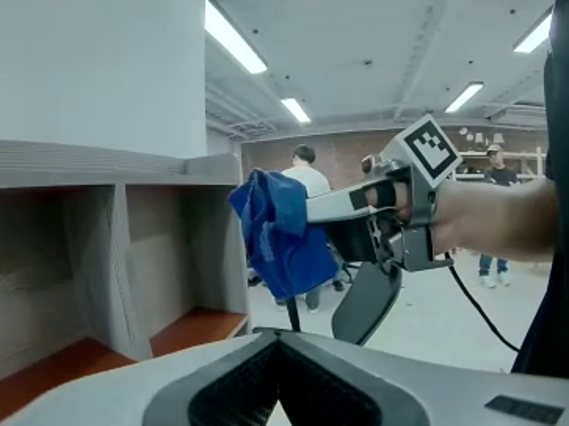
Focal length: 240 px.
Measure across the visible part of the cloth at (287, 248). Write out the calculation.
Real size ≈ 12.7 cm
Edges: (256, 171), (305, 293)
Size in pixels = sqrt((305 - 256)^2 + (293 - 171)^2) = 131 px
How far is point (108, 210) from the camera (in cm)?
21.3
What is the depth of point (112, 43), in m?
0.299
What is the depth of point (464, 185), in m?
0.219
